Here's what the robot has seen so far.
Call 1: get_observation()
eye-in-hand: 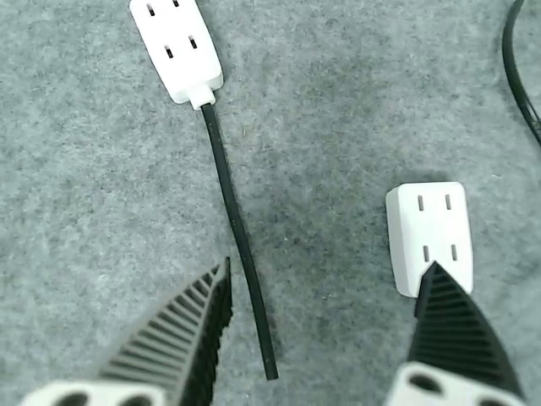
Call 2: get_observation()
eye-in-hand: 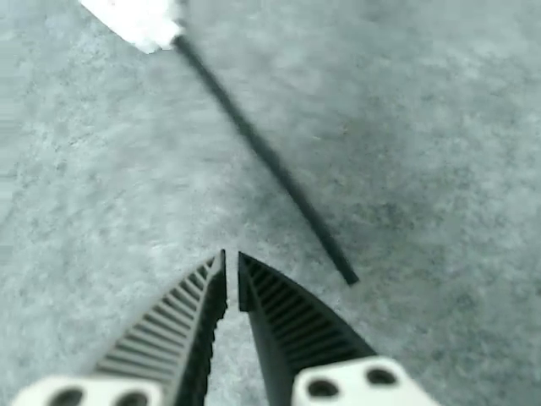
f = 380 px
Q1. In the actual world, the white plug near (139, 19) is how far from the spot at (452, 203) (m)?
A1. ~0.128 m

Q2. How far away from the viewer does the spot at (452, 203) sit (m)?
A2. ~0.129 m

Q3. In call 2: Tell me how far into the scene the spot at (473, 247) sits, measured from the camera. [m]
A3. ~0.129 m

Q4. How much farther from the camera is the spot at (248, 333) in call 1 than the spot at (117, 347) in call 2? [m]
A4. 0.093 m

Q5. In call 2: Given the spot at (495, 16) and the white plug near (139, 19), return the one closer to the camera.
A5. the spot at (495, 16)

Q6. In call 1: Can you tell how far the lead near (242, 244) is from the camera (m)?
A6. ~0.175 m

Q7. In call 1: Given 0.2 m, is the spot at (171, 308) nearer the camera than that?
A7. yes

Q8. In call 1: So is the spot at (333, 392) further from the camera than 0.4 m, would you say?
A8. no

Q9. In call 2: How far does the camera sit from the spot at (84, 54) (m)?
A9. ~0.150 m

